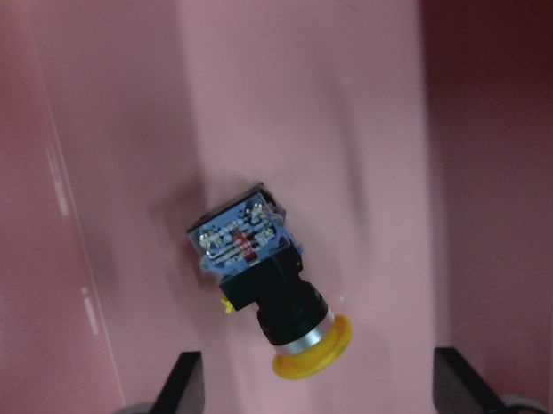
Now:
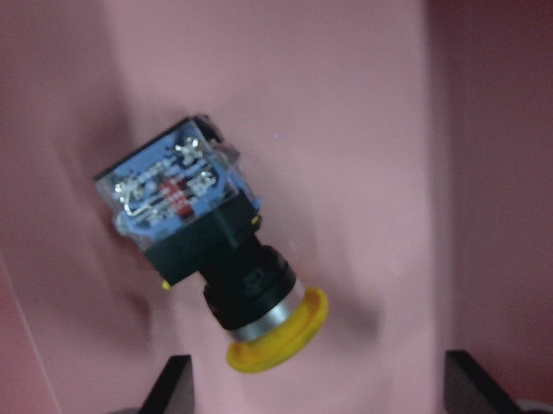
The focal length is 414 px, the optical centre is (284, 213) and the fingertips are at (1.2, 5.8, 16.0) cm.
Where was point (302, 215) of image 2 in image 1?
[331, 257]
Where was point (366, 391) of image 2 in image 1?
[380, 399]
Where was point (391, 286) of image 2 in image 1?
[400, 314]
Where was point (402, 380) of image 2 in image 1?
[409, 391]
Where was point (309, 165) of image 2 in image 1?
[338, 219]
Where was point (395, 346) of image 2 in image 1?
[404, 364]
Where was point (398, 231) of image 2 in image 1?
[406, 273]
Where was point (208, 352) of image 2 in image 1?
[253, 362]
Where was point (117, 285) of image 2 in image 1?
[183, 308]
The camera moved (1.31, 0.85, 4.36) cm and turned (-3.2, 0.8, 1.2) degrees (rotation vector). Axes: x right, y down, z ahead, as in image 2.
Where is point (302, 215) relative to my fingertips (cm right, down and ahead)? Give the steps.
Match in image 1: (331, 257)
Lens distortion: small
With the camera's turn undone = (331, 257) rotated by (3.2, -0.8, -1.2) degrees = (326, 233)
Shift in x = 326 - 302 = 24 px
Pixels from centre = 326 - 284 = 42 px
Depth = (focal length * move right - pixels from centre * move ahead) / shift = (414 * 1.31 - 42 * 4.36) / 24 = (542.34 - 183.12) / 24 = 359.22 / 24 = 15.0 cm
Right of the camera = (x - centre x) * depth / focal length = (302 - 284) * 15.0 / 414 = 0.7 cm
Down from the camera = (y - centre y) * depth / focal length = (215 - 213) * 15.0 / 414 = 0.1 cm
From the fingertips = (right, down, depth) - fingertips = (0.7, 0.1, 15.0) - (1.2, 5.8, 16.0) = (-0.5, -5.7, -1.0) cm
Between the fingers? no
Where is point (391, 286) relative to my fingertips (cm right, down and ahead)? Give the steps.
Match in image 1: (400, 314)
Lens distortion: small
With the camera's turn undone = (400, 314) rotated by (3.2, -0.8, -1.2) degrees = (394, 287)
Shift in x = 394 - 391 = 3 px, too small to triangulate
Depth by eye ≈ 15.8 cm
Right of the camera = (x - centre x) * depth / focal length = (391 - 284) * 15.8 / 414 = 4.1 cm
Down from the camera = (y - centre y) * depth / focal length = (286 - 213) * 15.8 / 414 = 2.8 cm
From the fingertips = (right, down, depth) - fingertips = (4.1, 2.8, 15.8) - (1.2, 5.8, 16.0) = (2.9, -3.0, -0.2) cm
Between the fingers? no
